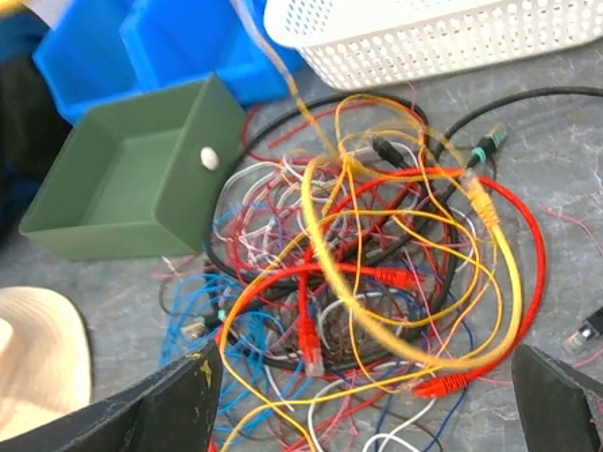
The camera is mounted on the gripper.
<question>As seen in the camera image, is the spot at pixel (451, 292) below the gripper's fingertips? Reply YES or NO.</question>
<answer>NO.</answer>
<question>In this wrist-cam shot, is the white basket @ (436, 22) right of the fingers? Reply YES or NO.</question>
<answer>YES.</answer>
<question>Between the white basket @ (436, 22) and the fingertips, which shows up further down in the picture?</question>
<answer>The fingertips.</answer>
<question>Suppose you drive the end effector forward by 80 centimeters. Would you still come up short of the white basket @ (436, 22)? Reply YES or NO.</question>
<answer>NO.</answer>
